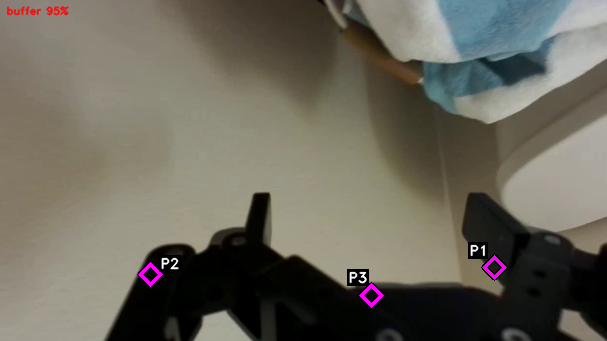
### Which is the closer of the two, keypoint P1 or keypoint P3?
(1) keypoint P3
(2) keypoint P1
(1) keypoint P3

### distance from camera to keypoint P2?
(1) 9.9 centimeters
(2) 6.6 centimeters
(1) 9.9 centimeters

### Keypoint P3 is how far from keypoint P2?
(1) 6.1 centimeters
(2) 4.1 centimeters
(1) 6.1 centimeters

